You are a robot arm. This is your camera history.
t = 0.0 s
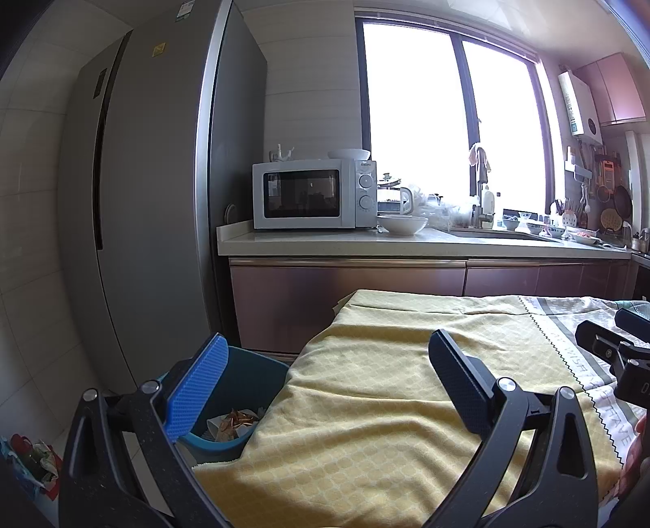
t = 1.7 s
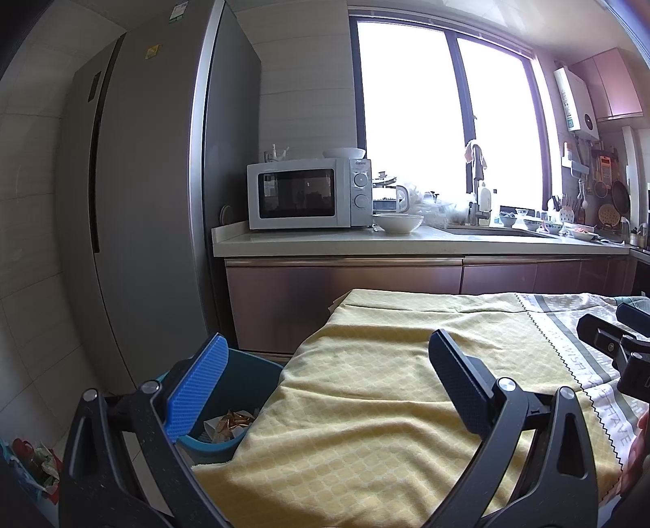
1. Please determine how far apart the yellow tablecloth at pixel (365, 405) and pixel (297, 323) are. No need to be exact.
552 millimeters
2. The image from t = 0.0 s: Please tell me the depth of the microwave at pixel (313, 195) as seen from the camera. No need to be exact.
853 millimeters
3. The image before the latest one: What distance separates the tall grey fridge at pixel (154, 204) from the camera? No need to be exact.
588 millimeters
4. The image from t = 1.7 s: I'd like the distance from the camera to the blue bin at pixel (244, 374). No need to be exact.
386 millimeters
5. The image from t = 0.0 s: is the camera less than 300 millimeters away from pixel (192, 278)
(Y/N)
N
